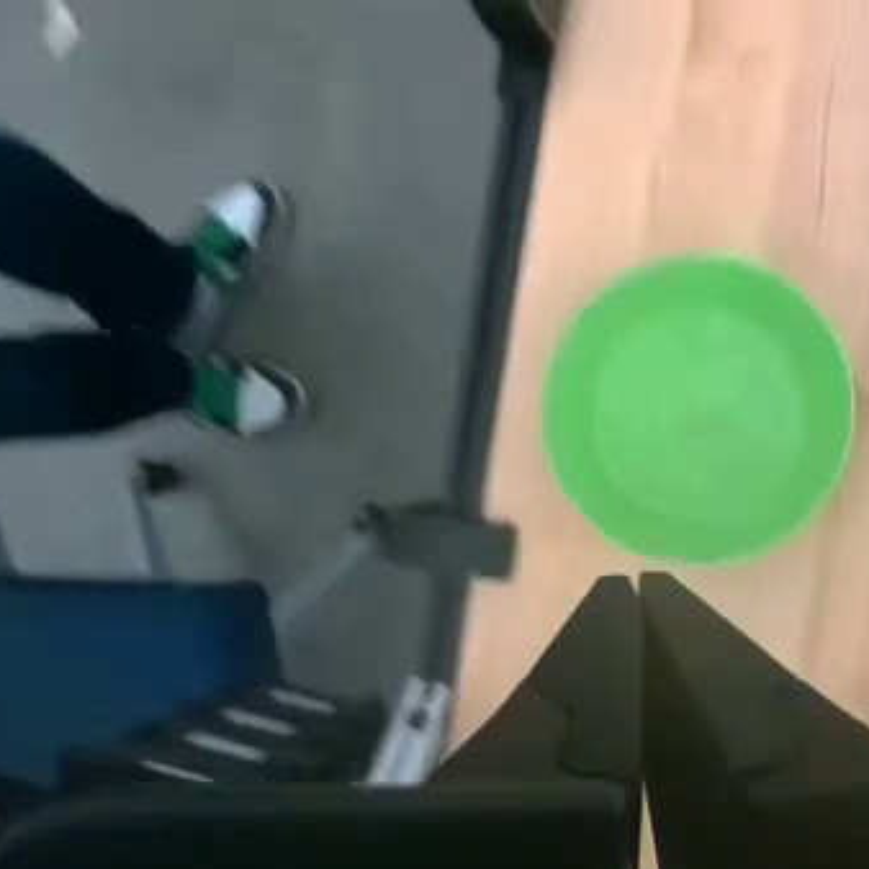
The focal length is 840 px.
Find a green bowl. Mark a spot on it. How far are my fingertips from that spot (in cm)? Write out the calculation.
Where the fingertips would meet: pixel (635, 609), depth ≈ 10.9 cm
Green bowl: pixel (703, 376), depth ≈ 36.2 cm
Ahead = object depth - fingertip depth = 36.2 - 10.9 = 25.3 cm
Right of the fingertips ≈ 5.4 cm
Down from the fingertips ≈ -5.8 cm
Distance = √(ahead² + right² + down²) = √(25.3² + 5.4² + (-5.8)²) = 26.5 cm
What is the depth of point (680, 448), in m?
0.366
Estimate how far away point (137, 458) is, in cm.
129.3
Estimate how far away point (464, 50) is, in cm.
119.8
